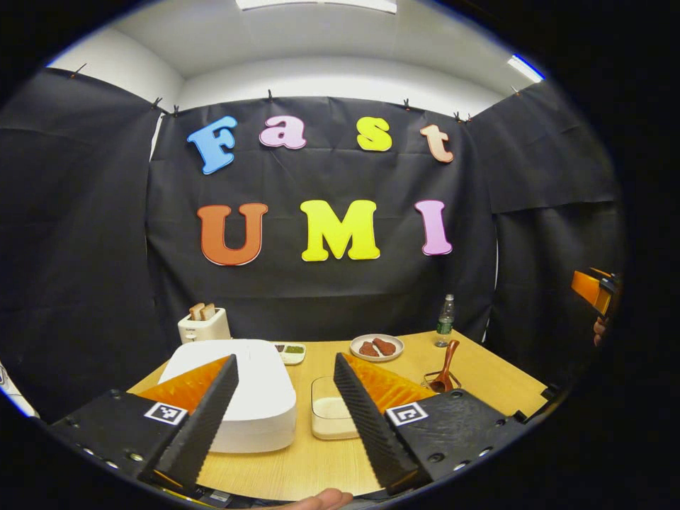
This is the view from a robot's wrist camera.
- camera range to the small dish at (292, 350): 0.679 metres
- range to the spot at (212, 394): 0.073 metres
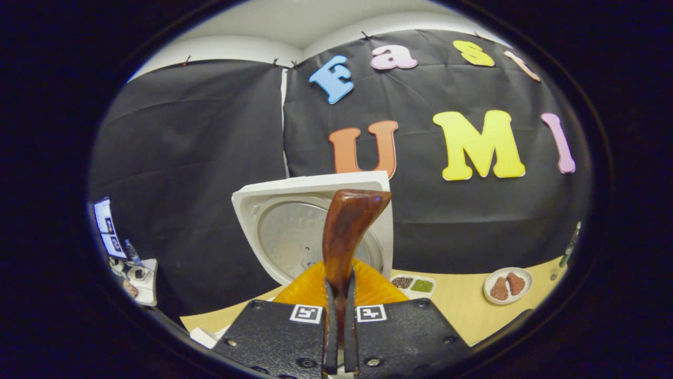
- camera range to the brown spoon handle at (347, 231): 0.090 metres
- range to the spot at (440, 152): 0.510 metres
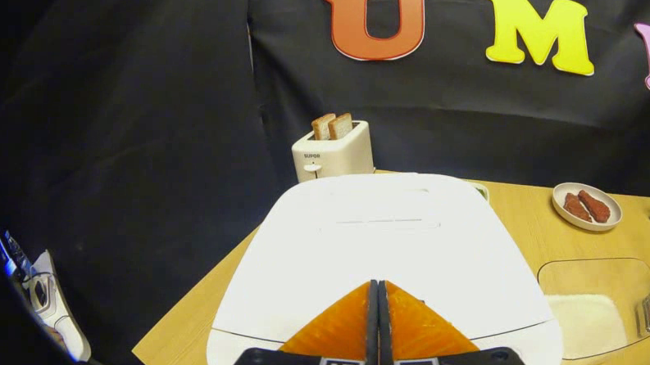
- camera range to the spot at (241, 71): 0.706 metres
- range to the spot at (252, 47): 0.715 metres
